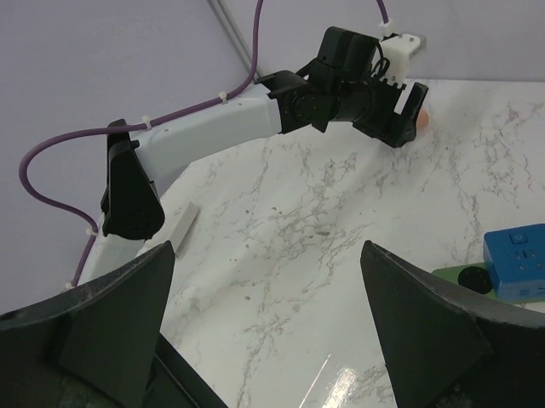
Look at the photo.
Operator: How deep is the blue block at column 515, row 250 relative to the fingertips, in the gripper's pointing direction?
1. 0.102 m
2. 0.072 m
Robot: 1. 0.102 m
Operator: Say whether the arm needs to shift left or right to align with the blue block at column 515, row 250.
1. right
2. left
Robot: 1. right
